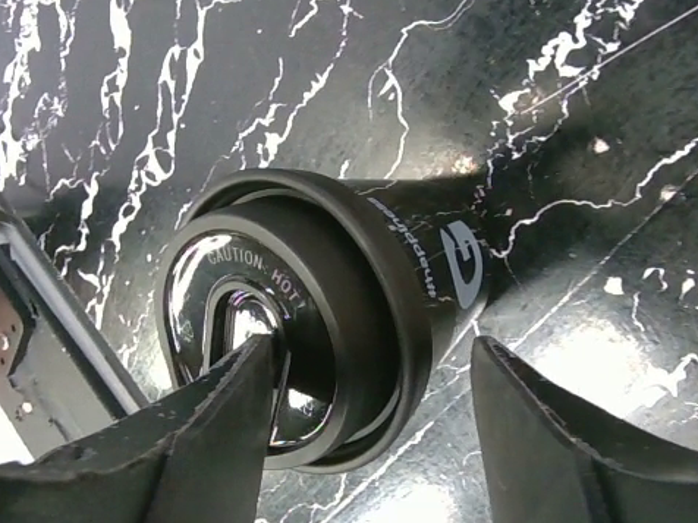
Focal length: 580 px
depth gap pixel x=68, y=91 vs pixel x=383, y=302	0.231 m.
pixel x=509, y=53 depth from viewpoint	0.206 m.
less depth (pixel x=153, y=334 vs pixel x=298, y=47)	Pixel x=298, y=47.
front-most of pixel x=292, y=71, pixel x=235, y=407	Pixel x=235, y=407.
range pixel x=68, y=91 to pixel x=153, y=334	0.160 m.
